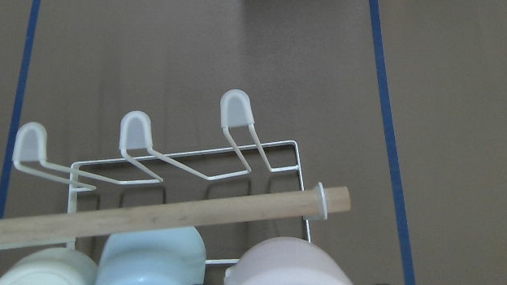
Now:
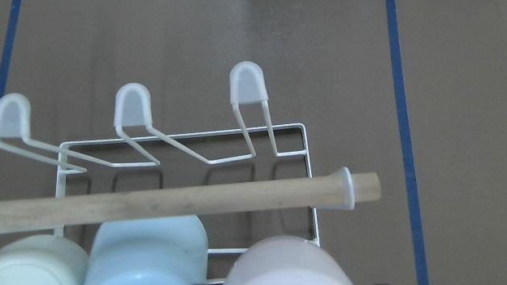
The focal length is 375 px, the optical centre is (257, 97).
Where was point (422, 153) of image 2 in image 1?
[408, 166]
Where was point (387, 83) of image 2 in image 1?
[374, 100]
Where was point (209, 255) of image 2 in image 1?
[206, 265]
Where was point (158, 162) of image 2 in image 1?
[160, 179]
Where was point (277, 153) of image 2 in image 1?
[271, 168]
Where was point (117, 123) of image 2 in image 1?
[122, 146]
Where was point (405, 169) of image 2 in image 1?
[392, 181]
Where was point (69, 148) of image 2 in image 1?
[79, 168]
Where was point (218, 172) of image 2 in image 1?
[217, 187]
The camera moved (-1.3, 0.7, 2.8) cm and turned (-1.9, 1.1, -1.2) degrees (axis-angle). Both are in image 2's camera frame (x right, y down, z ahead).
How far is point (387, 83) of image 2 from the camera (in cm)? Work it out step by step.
In image 1: (374, 100)
Lens distortion: small
Without the rotation = (374, 100) rotated by (1.9, -1.1, 1.2) degrees = (366, 90)
Shift in x = 366 - 387 = -21 px
Pixels from centre = 366 - 257 = 109 px
Depth = (focal length × move right - pixels from centre × move ahead) / shift = (375 × (-1.3) - 109 × 2.8) / (-21) = (-487.5 - 305.2) / (-21) = -792.7 / (-21) = 37.7 cm
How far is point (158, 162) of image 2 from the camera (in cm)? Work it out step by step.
In image 1: (160, 179)
Lens distortion: small
Without the rotation = (160, 179) rotated by (1.9, -1.1, 1.2) degrees = (151, 164)
Shift in x = 151 - 158 = -7 px, too small to triangulate
Depth by eye ≈ 33.0 cm
